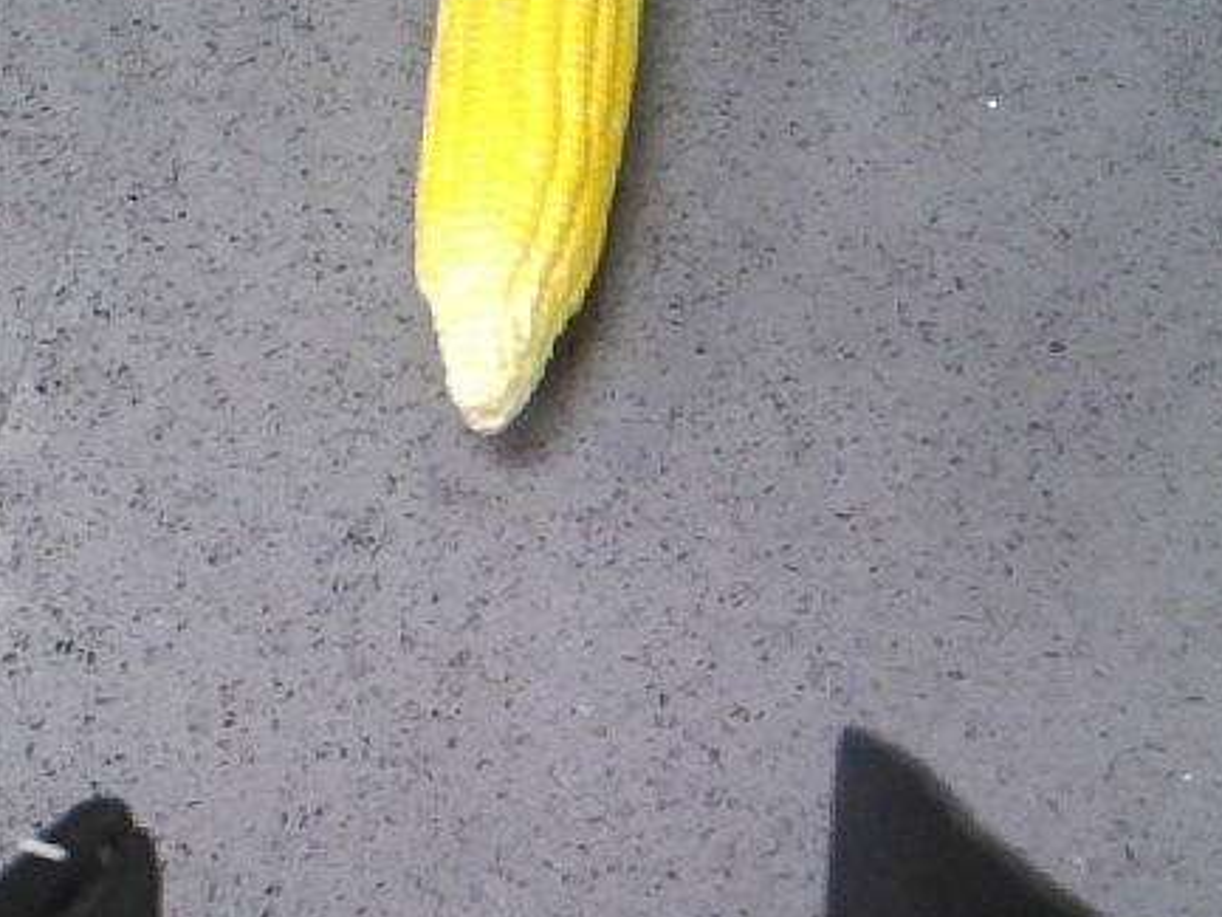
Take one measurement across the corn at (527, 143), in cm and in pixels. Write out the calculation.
Actual size ≈ 4.5 cm
Endpoints: (424, 129), (620, 157)
Size in the image = √((620 - 424)² + (157 - 129)²) = 198 px
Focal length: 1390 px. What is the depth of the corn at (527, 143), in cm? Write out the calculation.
Distance = focal length · actual size / size in the image = 1390 · 4.5 / 198 = 31.6 cm
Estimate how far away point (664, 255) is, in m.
0.340
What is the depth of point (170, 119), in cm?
36.2
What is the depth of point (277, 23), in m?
0.382
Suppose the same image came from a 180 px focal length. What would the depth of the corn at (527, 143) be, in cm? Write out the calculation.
Distance = focal length · actual size / size in the image = 180 · 4.5 / 198 = 4.1 cm
